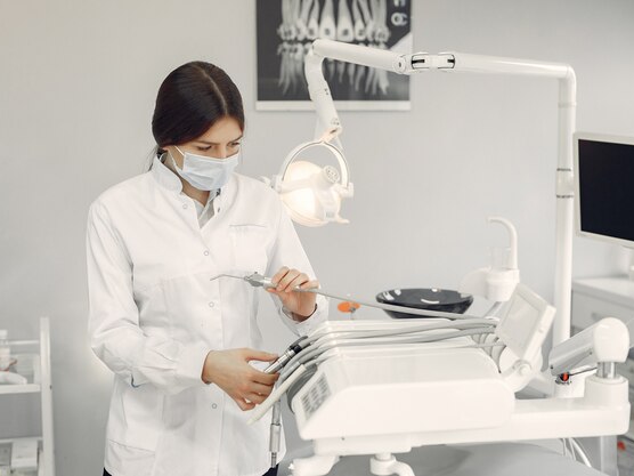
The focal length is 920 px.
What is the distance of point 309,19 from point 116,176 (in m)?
0.72

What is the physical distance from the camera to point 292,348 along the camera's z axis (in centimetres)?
125

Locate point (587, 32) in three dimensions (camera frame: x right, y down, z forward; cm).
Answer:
(89, -67, 303)

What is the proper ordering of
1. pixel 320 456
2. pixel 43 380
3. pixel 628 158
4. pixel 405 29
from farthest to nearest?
pixel 405 29
pixel 43 380
pixel 628 158
pixel 320 456

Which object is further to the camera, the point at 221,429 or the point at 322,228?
the point at 322,228

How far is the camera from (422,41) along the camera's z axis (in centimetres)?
281

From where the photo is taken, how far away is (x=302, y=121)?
272cm

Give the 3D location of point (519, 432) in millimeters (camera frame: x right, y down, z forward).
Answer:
(241, 230, 1094)

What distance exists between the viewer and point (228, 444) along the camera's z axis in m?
1.65

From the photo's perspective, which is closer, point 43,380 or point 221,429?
point 221,429

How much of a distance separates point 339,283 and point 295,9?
2.72ft

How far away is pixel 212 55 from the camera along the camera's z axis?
2.63m

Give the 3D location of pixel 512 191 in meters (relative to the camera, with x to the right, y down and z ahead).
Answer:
(0.64, -0.15, 3.00)

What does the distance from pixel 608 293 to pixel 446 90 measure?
83 centimetres

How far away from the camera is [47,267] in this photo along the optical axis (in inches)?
101

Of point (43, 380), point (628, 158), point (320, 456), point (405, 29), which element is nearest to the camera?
point (320, 456)

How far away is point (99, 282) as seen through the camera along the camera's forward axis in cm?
154

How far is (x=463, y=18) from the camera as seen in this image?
9.35 feet

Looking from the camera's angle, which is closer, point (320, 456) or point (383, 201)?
point (320, 456)

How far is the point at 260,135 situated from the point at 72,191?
56 centimetres

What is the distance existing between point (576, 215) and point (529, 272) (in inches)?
53.3

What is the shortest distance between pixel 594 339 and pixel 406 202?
1.79m

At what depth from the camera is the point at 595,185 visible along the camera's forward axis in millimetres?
1685
